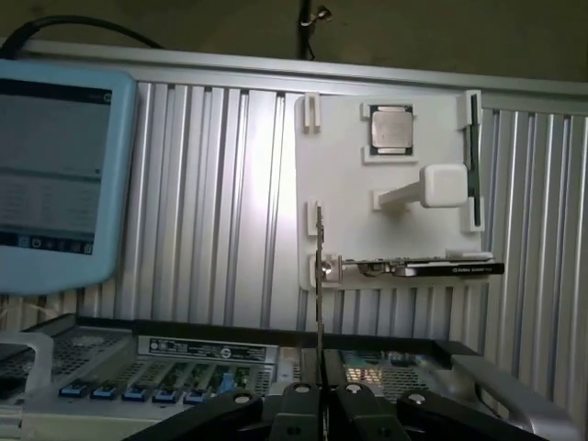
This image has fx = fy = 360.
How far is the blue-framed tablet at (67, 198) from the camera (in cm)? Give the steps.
Physical size: about 21.6 cm
Endpoints: (67, 67), (67, 288)
Apparent size = 288 - 67 = 221 px
Distance = focal length * physical size / apparent size = 360 * 21.6 / 221 = 35.2 cm
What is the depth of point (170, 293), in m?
0.385
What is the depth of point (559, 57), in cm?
128.5
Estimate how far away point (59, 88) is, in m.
0.352
